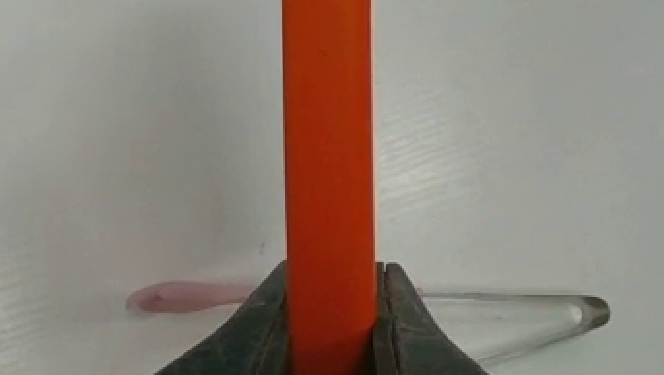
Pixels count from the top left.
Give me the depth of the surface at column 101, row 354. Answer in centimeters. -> 33.6 cm.
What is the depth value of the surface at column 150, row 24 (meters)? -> 0.386 m.
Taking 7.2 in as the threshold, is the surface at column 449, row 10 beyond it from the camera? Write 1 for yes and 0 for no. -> 1
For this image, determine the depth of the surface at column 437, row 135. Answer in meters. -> 0.429 m.
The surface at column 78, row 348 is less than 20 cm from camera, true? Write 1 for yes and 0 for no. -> 0
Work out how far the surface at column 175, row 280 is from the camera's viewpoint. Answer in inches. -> 14.0 in.
